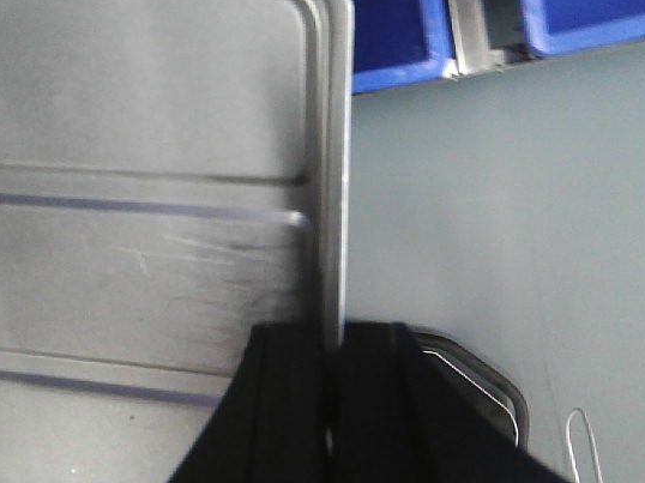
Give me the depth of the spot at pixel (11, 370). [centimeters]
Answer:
~15.8 cm
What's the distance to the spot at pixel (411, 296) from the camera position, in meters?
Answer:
~0.916 m
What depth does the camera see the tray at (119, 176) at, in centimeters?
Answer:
~13.7 cm
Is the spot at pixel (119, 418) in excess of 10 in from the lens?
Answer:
Nope
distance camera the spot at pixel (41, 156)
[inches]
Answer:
~5.5 in
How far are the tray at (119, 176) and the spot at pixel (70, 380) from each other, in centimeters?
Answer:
~5.7 cm
